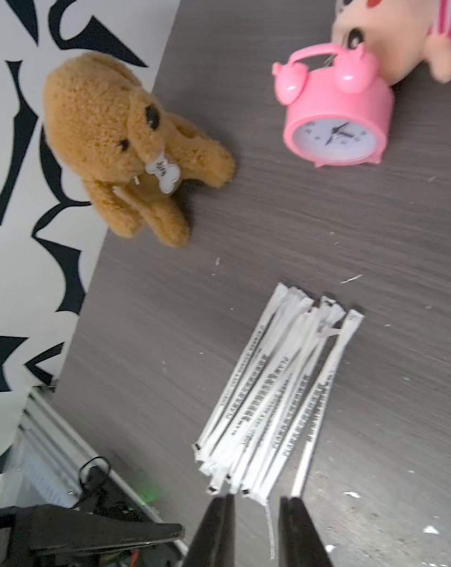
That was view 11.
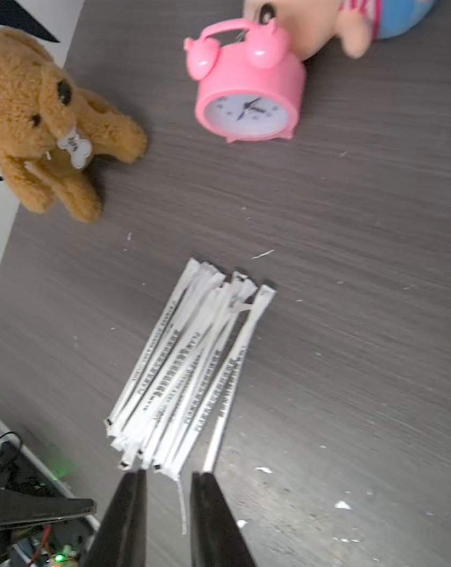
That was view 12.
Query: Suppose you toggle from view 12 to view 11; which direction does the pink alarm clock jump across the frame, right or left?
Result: right
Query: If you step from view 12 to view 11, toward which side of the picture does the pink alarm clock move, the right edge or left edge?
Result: right edge
